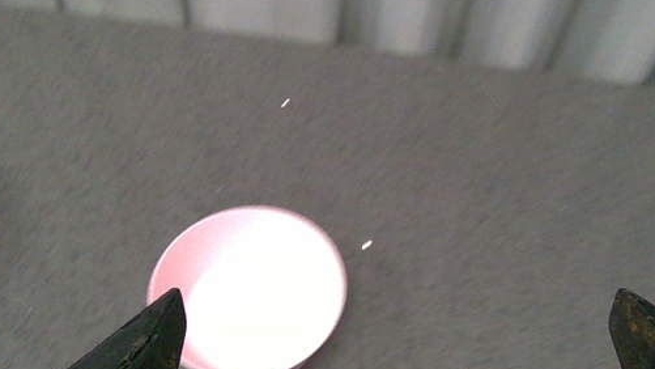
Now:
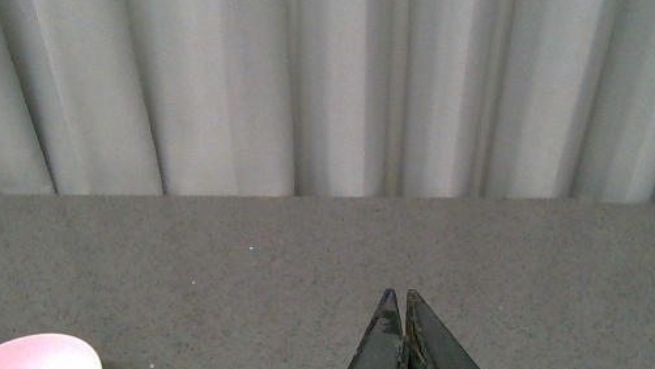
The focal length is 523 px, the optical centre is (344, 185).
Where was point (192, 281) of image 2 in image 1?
[218, 135]
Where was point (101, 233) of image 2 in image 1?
[114, 66]
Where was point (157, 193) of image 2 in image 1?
[178, 21]
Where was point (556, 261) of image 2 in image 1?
[630, 160]
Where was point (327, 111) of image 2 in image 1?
out of view
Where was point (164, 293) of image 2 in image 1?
[185, 146]
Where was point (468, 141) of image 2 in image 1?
[553, 4]
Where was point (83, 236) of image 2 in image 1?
[93, 66]
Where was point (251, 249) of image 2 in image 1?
[286, 104]
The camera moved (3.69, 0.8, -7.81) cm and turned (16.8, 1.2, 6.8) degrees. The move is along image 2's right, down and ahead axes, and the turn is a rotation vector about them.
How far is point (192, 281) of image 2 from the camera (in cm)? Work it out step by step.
Match in image 1: (218, 135)
Lens distortion: small
Corrected for the turn = (218, 135) rotated by (-16.8, -1.2, -6.8) degrees = (208, 306)
Parallax in y = 306 − 281 = 25 px
Pixels from centre = 306 − 185 = 121 px
Depth = (focal length × move down − pixels from centre × move ahead) ÷ parallax = (523 × 0.8 − 121 × (-7.81)) ÷ 25 = (418.4 − (-945.01)) ÷ 25 = 1363.41 ÷ 25 = 54.5 cm
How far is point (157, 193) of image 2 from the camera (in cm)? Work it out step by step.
Match in image 1: (178, 21)
Lens distortion: small
Corrected for the turn = (178, 21) rotated by (-16.8, -1.2, -6.8) degrees = (164, 199)
Parallax in x = 164 − 157 = 7 px, too small to triangulate
Depth by eye ≈ 71.1 cm
